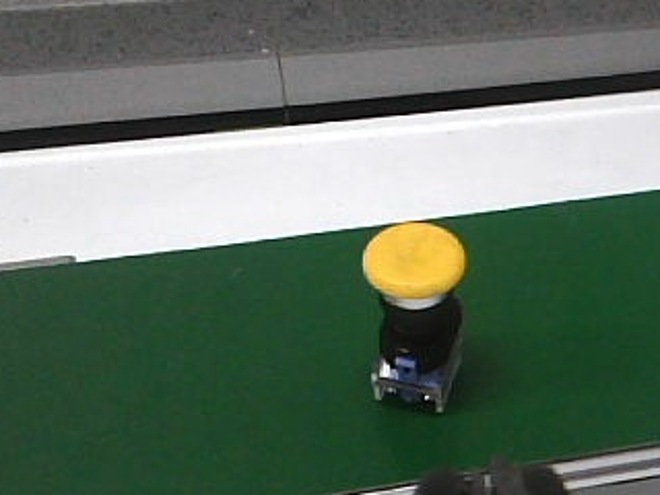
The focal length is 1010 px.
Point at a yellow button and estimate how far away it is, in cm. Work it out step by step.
Location: (413, 260)
Edge pixels: (364, 260), (465, 260)
Size in pixels = 465 - 364 = 101 px
True size: about 3.6 cm
Distance = focal length * true size / size in pixels = 1010 * 3.6 / 101 = 36.0 cm
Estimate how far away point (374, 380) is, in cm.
40.5
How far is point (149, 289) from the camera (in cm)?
45.6
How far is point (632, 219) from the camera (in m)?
0.49
